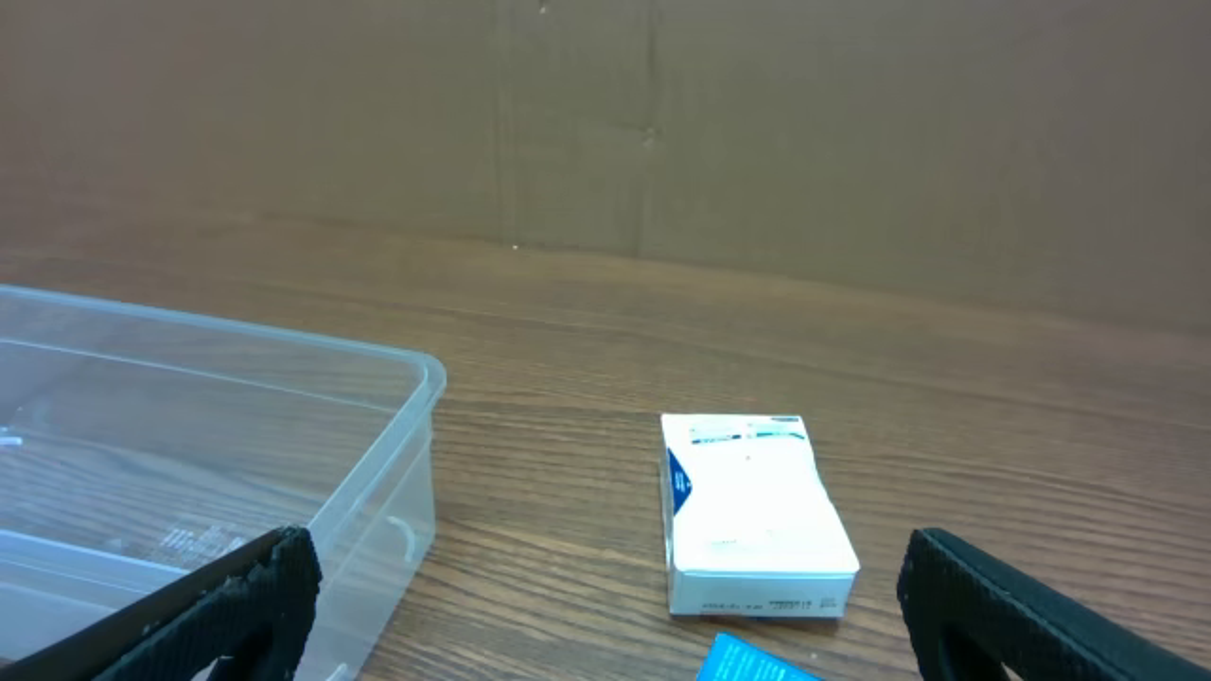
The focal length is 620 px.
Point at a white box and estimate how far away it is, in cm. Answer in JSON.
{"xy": [759, 551], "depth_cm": 26.8}
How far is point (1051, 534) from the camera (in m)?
0.33
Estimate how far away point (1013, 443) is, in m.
0.40
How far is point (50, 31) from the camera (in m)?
0.65
